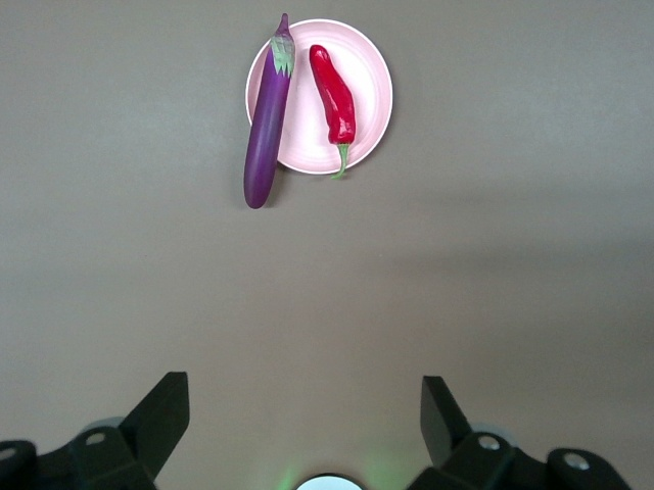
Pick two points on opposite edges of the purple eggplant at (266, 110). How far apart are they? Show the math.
Actual size ≈ 3.9 cm
Endpoints: (254, 108), (284, 113)
Size in pixels = √((284 - 254)² + (113 - 108)²) = 30 px
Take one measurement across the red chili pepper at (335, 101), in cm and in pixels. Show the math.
Actual size ≈ 14.8 cm
Endpoints: (325, 49), (347, 161)
Size in pixels = √((347 - 325)² + (161 - 49)²) = 114 px
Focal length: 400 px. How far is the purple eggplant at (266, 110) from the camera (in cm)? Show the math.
Distance from the camera = focal length × actual size / size in pixels = 400 × 3.9 / 30 = 52.0 cm
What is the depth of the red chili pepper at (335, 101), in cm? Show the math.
Distance from the camera = focal length × actual size / size in pixels = 400 × 14.8 / 114 = 51.9 cm
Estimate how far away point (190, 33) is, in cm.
54.4
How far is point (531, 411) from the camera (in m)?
0.654
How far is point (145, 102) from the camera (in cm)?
56.8
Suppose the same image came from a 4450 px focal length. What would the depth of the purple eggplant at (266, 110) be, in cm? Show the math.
Distance from the camera = focal length × actual size / size in pixels = 4450 × 3.9 / 30 = 578.5 cm
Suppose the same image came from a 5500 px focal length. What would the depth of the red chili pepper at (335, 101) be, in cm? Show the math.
Distance from the camera = focal length × actual size / size in pixels = 5500 × 14.8 / 114 = 714.0 cm
